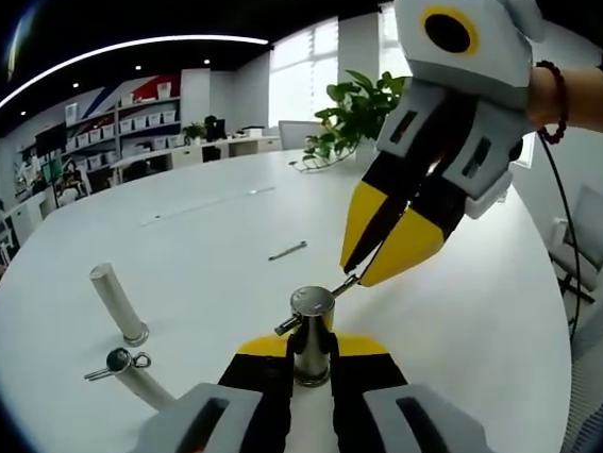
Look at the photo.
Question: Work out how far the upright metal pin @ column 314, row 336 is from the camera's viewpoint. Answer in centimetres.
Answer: 9.5 centimetres.

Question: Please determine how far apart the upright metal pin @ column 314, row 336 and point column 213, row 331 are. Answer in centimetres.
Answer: 9.4 centimetres.

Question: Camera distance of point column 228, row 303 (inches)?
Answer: 6.9 inches.

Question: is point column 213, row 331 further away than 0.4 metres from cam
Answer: No.

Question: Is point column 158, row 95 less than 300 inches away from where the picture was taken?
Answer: Yes.

